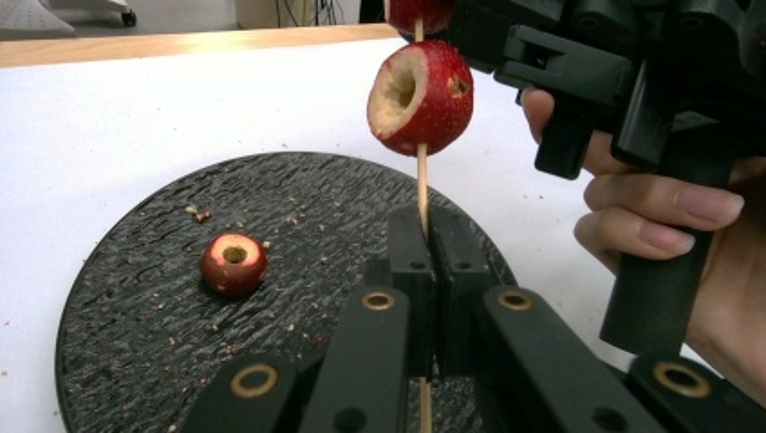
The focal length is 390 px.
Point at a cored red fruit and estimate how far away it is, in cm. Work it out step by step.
Location: (420, 100)
Edge pixels: (420, 42), (420, 154)
Size in pixels = 154 - 42 = 112 px
Physical size ≈ 2.6 cm
Distance = focal length · physical size / size in pixels = 390 · 2.6 / 112 = 9.1 cm
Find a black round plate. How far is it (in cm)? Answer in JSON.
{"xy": [136, 298], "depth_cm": 17.0}
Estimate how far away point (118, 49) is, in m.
0.379
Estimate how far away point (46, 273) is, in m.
0.187
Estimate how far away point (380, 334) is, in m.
0.062
